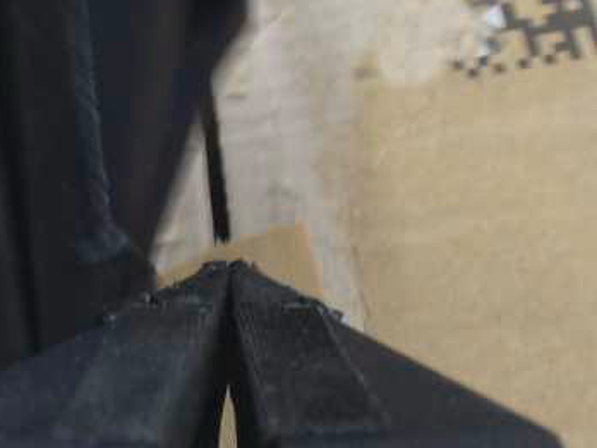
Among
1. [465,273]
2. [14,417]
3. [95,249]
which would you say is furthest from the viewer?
[465,273]

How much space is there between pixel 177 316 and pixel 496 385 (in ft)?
0.196

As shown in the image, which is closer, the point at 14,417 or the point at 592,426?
the point at 14,417

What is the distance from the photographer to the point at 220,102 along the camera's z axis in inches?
7.68

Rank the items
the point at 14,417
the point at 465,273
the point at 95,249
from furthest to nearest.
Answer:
the point at 465,273
the point at 95,249
the point at 14,417

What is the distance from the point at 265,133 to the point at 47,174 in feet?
0.275

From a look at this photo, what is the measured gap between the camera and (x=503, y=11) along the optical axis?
0.633 feet

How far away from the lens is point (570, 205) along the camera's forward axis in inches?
6.66

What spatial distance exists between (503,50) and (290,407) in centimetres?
11.9

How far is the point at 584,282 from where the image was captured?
0.530ft

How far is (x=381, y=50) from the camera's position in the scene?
193mm

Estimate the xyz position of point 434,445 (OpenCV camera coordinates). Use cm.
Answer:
(0.9, 1.5, 7.3)

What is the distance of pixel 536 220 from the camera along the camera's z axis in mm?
169

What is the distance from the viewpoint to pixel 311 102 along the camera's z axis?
190 millimetres

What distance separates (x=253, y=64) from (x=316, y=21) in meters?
0.014

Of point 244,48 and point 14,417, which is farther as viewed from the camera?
point 244,48

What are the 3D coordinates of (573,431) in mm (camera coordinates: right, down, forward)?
(37, 28, 149)

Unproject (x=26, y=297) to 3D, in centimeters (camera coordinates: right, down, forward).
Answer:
(-2.9, 0.8, 11.3)

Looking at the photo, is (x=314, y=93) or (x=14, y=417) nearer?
(x=14, y=417)

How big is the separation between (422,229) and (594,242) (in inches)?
1.00

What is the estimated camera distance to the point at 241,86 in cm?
19.5

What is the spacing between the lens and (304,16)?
20.1 centimetres

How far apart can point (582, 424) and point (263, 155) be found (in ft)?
0.228
